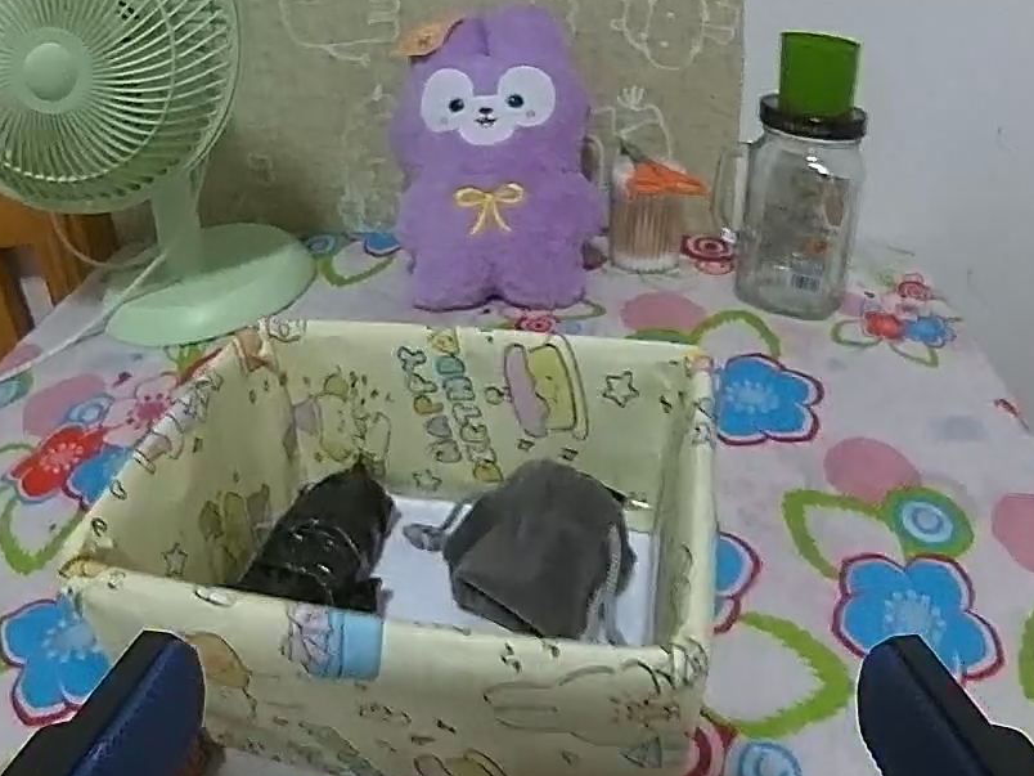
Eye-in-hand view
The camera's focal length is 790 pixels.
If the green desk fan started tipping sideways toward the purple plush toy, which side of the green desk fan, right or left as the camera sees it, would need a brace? right
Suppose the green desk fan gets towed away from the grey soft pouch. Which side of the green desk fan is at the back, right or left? right
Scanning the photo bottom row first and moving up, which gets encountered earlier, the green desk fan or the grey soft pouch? the grey soft pouch
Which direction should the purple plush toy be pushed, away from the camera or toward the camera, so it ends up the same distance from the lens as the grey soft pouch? toward the camera
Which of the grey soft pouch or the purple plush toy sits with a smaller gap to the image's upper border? the purple plush toy
